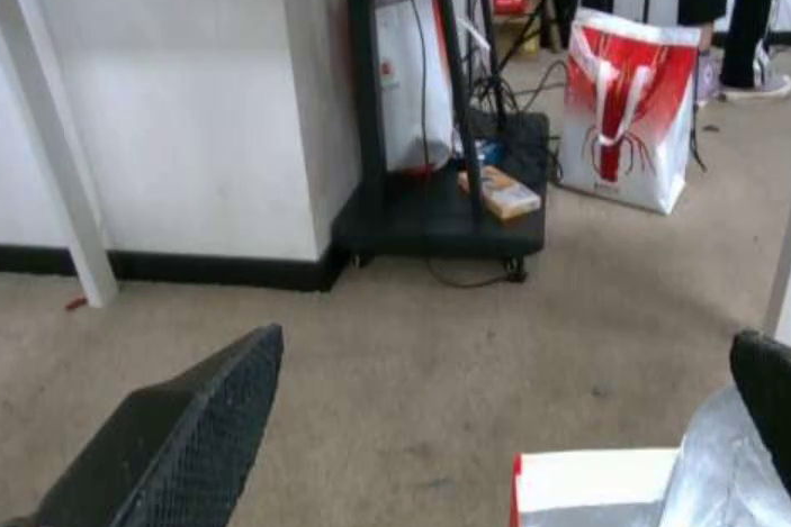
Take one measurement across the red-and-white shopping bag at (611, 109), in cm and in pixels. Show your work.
Physical size ≈ 27.7 cm
Opposite edges: (565, 105), (691, 117)
Apparent size = √((691 - 565)² + (117 - 105)²) = 127 px
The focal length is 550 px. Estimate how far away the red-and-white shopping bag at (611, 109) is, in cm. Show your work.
Distance from the camera = focal length · physical size / apparent size = 550 · 27.7 / 127 = 120.0 cm
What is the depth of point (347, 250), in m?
1.066
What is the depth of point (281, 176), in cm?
95.0
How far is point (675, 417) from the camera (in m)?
0.760
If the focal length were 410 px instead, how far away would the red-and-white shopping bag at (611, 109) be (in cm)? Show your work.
Distance from the camera = focal length · physical size / apparent size = 410 · 27.7 / 127 = 89.4 cm
